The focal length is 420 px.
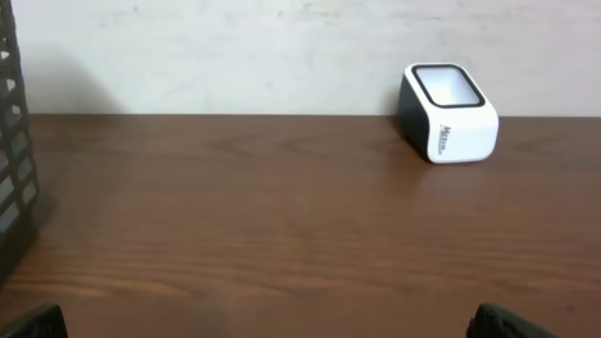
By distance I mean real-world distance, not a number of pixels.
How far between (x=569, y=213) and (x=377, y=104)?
0.285 m

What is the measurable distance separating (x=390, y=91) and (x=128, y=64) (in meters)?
0.375

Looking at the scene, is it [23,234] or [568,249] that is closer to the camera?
[23,234]

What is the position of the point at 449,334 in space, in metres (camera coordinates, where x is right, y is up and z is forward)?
(0.103, -0.116, 0.297)

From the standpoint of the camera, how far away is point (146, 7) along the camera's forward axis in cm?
53.1

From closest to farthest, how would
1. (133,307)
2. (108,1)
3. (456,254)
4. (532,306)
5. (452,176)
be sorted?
(133,307) < (532,306) < (456,254) < (452,176) < (108,1)

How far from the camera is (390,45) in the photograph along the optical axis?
1.936ft

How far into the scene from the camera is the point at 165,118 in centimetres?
59.1

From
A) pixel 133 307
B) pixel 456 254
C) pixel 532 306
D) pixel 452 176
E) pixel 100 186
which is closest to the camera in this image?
pixel 133 307

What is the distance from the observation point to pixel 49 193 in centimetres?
41.2

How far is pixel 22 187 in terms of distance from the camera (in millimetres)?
310

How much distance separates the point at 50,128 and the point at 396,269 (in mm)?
486

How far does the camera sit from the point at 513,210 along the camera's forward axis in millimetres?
438

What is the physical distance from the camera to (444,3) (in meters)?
0.570

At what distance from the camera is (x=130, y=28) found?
1.779 ft

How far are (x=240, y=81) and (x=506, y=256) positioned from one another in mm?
398

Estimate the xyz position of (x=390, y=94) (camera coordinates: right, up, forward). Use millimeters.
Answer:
(129, 109, 625)

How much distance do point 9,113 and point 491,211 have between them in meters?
0.439

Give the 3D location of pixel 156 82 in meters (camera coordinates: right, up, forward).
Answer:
(-0.206, 0.123, 0.581)

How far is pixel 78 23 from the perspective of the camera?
0.531 meters

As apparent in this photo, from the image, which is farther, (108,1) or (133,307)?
(108,1)

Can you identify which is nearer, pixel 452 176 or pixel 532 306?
pixel 532 306

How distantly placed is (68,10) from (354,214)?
450 mm
